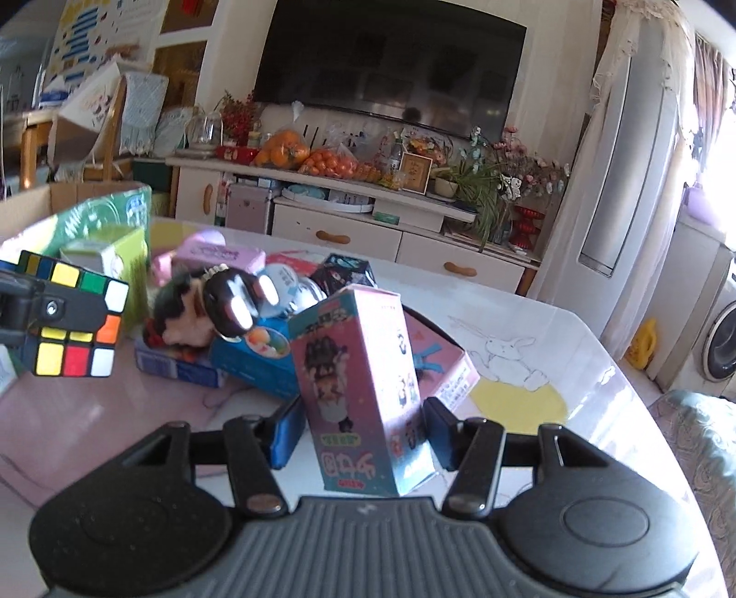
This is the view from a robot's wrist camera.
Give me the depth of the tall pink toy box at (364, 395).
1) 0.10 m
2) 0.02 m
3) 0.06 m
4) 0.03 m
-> 1
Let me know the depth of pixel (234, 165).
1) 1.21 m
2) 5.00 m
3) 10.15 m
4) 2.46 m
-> 1
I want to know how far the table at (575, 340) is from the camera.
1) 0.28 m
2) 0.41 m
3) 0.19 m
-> 2
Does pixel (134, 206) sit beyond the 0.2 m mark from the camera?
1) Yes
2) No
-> 1
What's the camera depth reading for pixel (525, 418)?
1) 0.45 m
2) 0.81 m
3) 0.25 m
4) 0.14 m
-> 3
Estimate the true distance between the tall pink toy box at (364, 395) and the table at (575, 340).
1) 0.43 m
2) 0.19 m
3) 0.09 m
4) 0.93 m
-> 1
